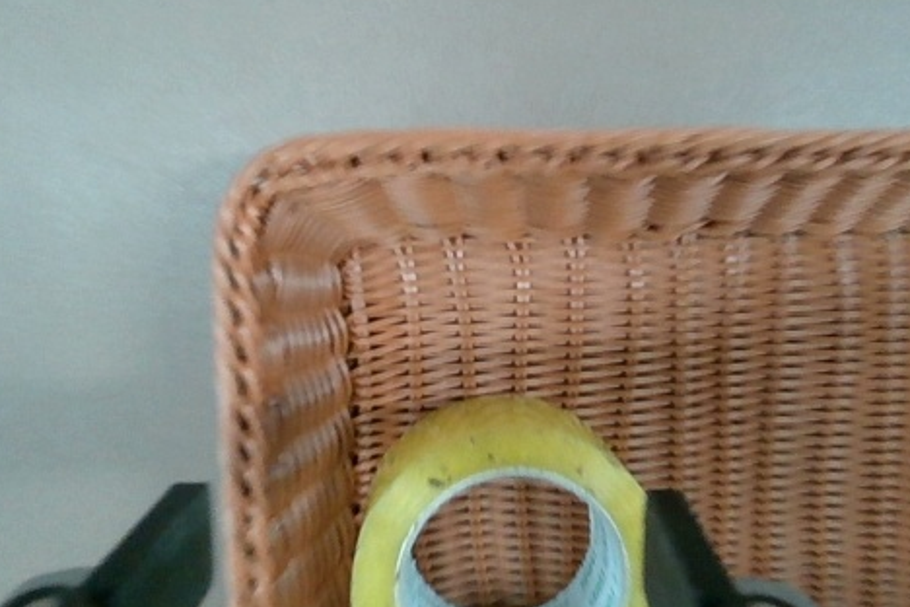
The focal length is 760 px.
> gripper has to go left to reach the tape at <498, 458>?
no
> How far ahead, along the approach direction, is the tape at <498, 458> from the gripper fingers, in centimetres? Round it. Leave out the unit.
7
